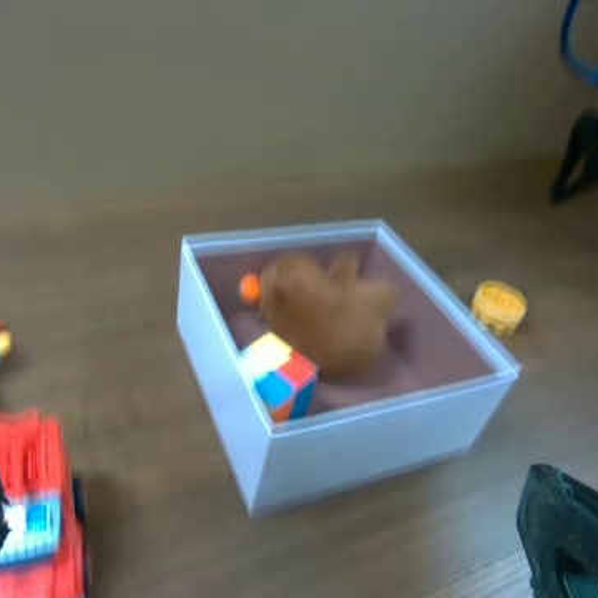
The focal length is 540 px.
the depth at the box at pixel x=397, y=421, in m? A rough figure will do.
0.34
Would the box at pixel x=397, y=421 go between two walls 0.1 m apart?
nope
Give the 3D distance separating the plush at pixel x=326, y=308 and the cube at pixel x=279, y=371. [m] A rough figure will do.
0.07
